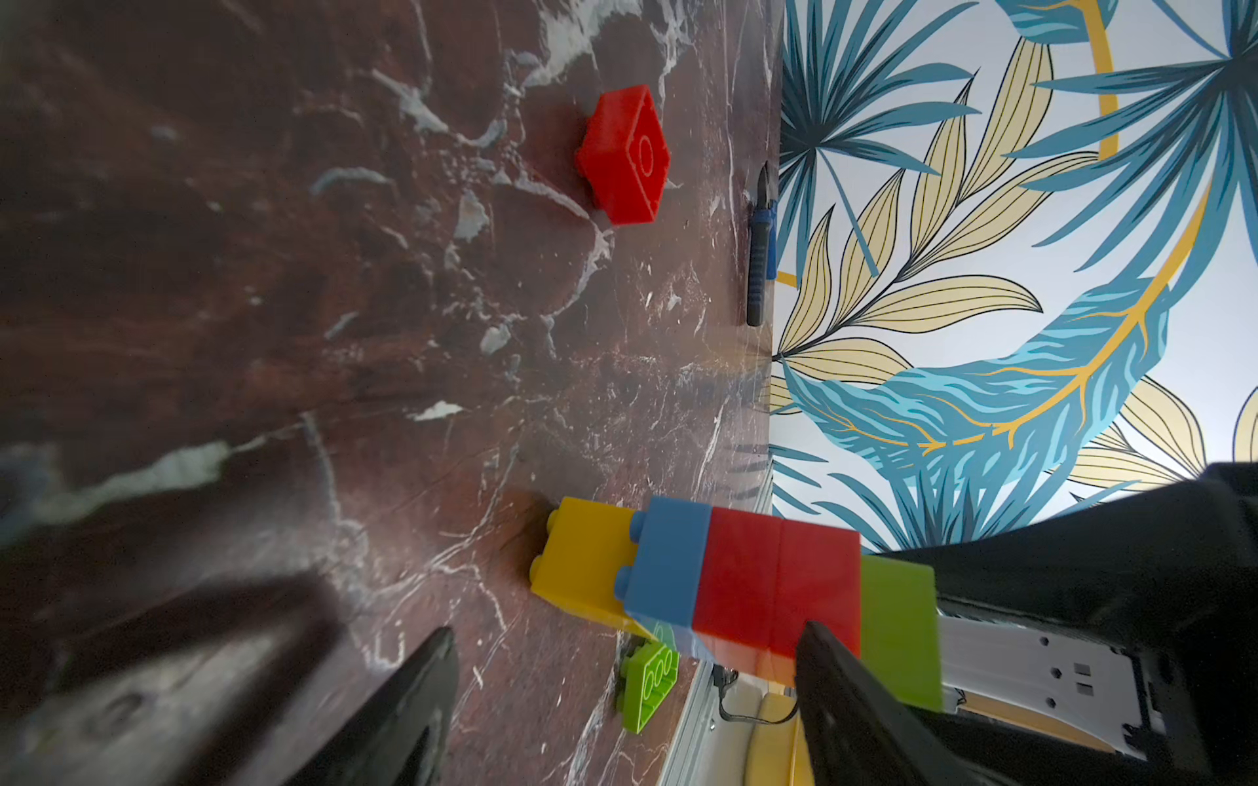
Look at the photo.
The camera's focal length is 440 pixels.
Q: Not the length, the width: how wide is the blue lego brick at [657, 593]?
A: 1.8cm
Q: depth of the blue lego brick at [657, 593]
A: 11.8cm
